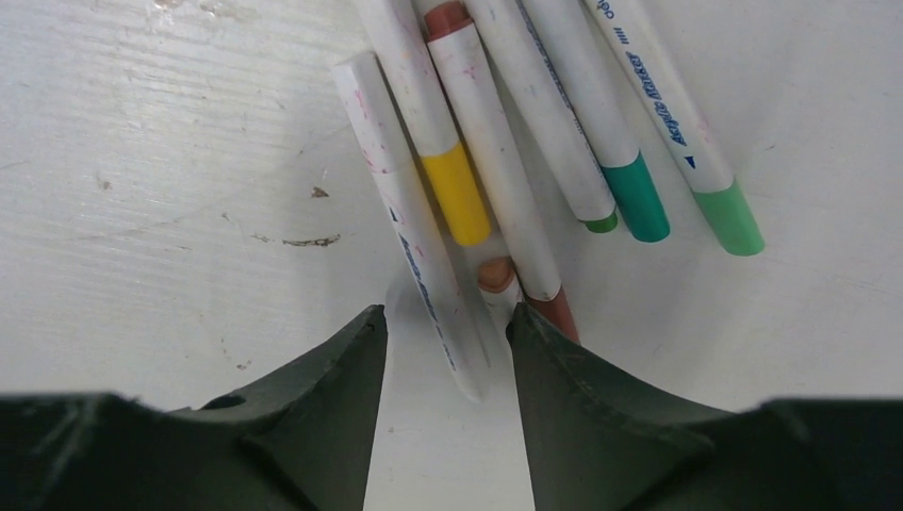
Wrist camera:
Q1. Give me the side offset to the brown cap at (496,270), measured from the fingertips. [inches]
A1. 0.6 in right

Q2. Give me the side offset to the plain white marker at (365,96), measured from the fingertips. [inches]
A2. 0.8 in left

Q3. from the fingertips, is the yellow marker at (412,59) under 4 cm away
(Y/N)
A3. N

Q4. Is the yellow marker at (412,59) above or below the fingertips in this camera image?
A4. above

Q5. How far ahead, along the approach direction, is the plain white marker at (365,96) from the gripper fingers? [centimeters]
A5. 2.9 cm

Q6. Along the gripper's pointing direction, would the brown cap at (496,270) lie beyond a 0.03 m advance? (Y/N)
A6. N

